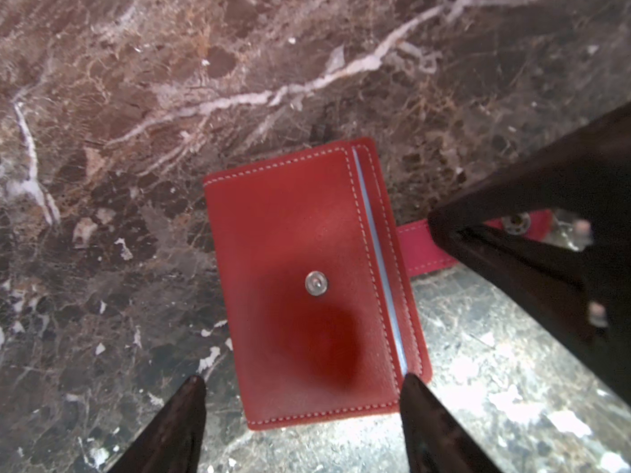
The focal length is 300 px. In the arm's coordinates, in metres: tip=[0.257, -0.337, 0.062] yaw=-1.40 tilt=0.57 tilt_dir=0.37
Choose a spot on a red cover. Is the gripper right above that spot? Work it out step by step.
Red cover: pixel (315, 348)
Spot straight below the gripper: (309, 358)
Gap right in the picture ≈ 0.003 m
Gap up in the picture ≈ 0.004 m
Picture right, in the arm's axes = (cos(yaw), sin(yaw)) = (cos(-1.40), sin(-1.40)) = (0.170, -0.985)
Picture up, in the arm's axes = (-sin(yaw), cos(yaw)) = (0.985, 0.170)
Move = gap right × picture right + gap up × picture up = 0.003 × (0.170, -0.985) + 0.004 × (0.985, 0.170) = (0.004, -0.002) m
New position = tip + move = (0.257, -0.337) + (0.004, -0.002) = (0.261, -0.339) m
Distance to move = √(0.004² + (-0.002)²) = 0.004 m
Lined up (within 0.02 m)? 0.004 < 0.02, so yes
